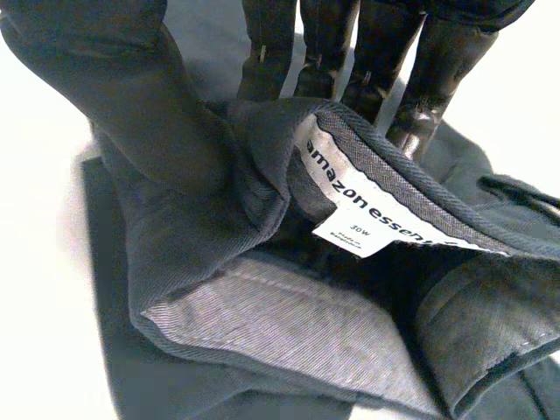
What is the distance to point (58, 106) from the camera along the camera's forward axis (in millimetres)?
306

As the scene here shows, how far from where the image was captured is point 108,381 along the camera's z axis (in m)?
0.245

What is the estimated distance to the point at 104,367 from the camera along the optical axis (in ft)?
0.818

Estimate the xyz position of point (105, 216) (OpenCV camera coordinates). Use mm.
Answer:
(-145, 8, 291)

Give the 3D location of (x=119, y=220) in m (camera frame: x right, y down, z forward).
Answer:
(-0.135, 0.012, 0.294)

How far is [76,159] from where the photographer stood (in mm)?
297

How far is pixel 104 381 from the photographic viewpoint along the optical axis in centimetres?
24.8

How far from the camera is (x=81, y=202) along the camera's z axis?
0.286 meters

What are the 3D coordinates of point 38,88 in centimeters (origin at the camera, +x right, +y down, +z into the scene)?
(-21.1, -10.5, 30.3)

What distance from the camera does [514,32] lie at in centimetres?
55.4

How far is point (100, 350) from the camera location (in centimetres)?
25.4

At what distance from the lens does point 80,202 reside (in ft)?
0.935
